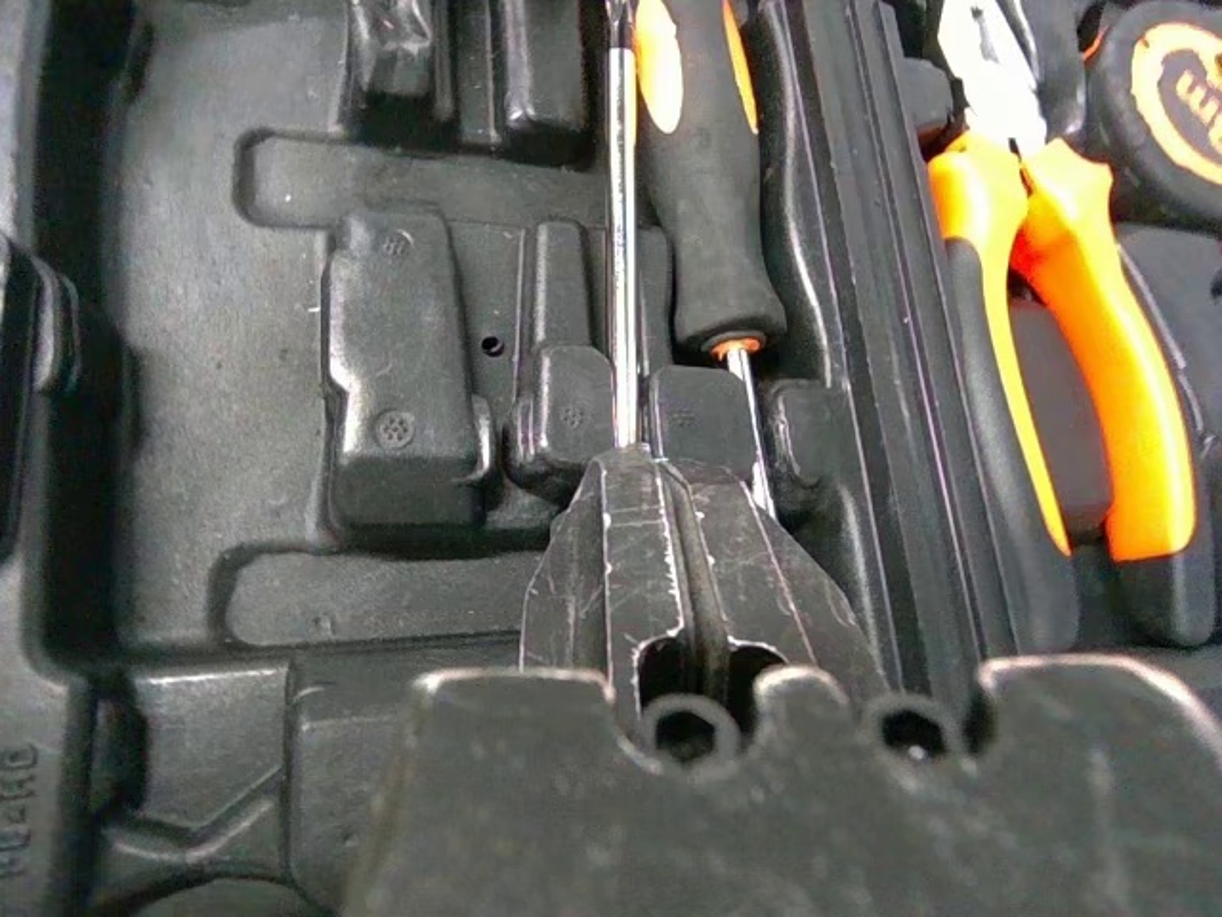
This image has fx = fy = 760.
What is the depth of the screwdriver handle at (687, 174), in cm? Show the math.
True size ≈ 2.1 cm
Endpoints: (646, 180), (759, 164)
Apparent size = √((759 - 646)² + (180 - 164)²) = 114 px
Depth = focal length × true size / apparent size = 760 × 2.1 / 114 = 14.0 cm
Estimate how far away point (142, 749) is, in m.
0.096
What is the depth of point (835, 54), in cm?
14.6
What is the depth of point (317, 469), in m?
0.120
